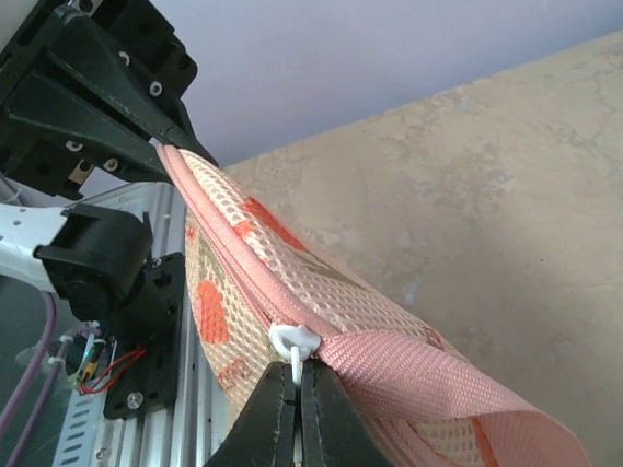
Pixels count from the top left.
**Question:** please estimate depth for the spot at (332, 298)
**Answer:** ~10.6 cm

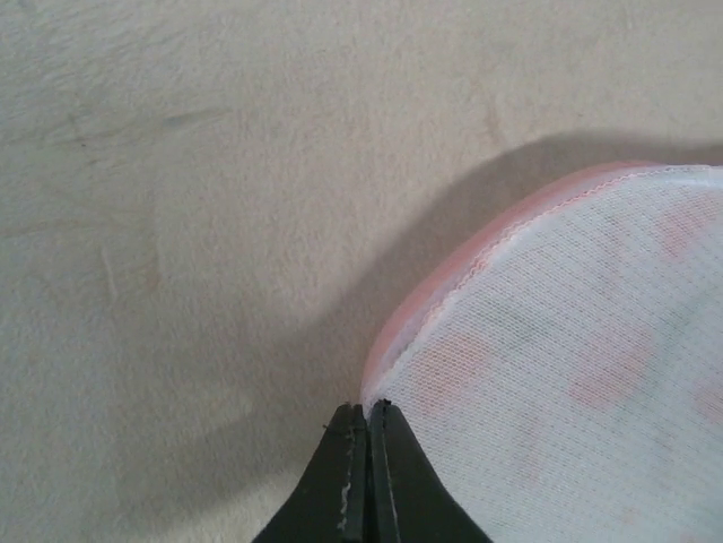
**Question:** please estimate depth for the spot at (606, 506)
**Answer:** ~12.6 cm

